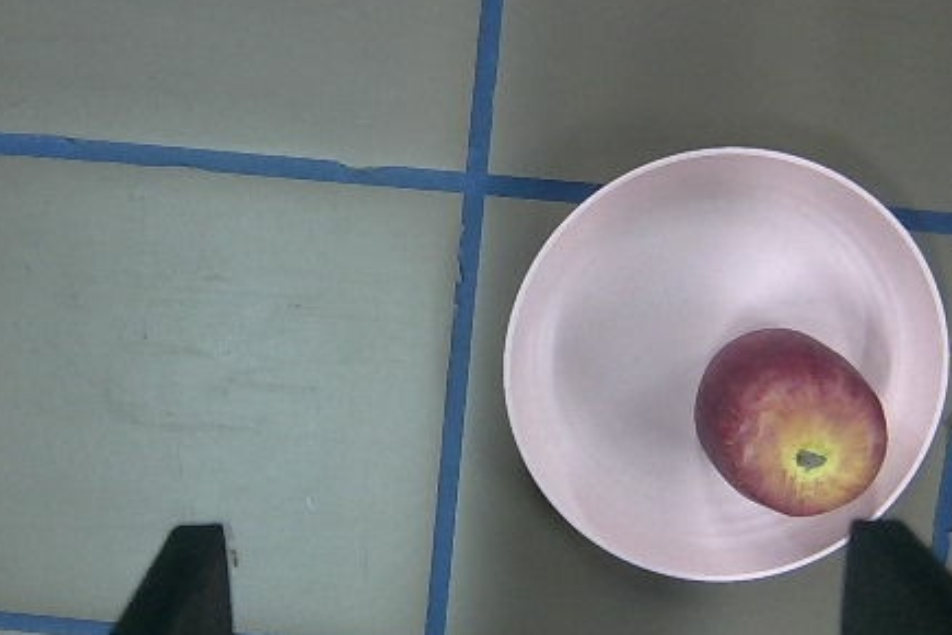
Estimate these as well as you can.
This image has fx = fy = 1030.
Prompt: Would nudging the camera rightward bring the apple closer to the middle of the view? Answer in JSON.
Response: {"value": "yes"}

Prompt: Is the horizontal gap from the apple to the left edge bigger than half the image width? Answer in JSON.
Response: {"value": "yes"}

